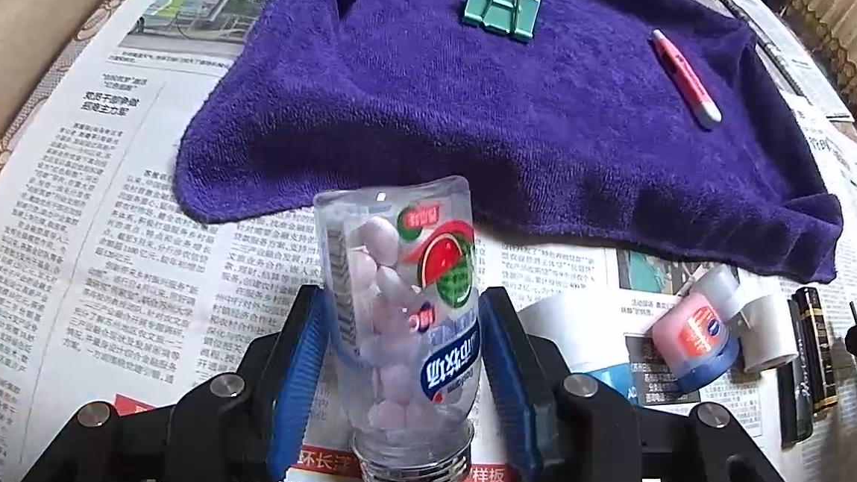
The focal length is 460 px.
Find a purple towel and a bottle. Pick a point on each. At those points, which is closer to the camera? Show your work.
Purple towel: pixel (266, 139), depth ≈ 15.1 cm
Bottle: pixel (399, 251), depth ≈ 9.2 cm
Depths: 9.2 < 15.1
Closer to the camera: bottle
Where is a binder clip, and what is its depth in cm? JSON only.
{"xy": [503, 8], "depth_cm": 24.1}
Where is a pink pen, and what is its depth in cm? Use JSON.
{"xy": [689, 82], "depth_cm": 25.3}
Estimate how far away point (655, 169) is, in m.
0.164
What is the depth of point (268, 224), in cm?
15.8
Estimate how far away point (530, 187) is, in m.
0.157
